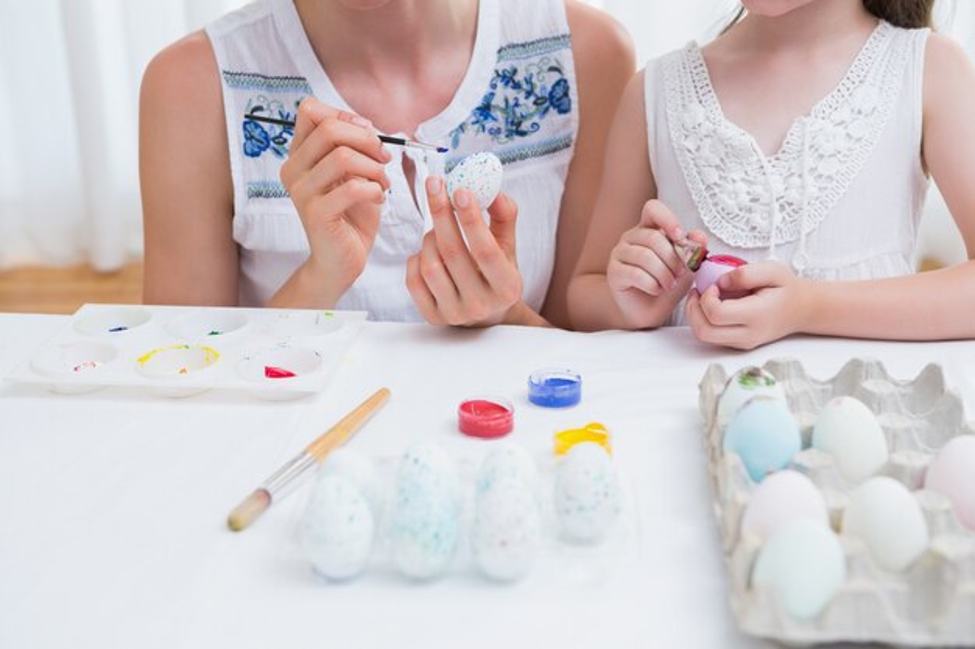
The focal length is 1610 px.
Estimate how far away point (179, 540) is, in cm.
96.8
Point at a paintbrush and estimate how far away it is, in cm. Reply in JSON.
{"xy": [382, 137], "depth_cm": 127.5}
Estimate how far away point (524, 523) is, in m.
0.923
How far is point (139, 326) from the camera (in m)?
1.210
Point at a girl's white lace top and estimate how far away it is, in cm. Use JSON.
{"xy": [813, 168], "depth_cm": 137.1}
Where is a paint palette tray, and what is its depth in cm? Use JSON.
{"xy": [193, 350], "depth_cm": 116.5}
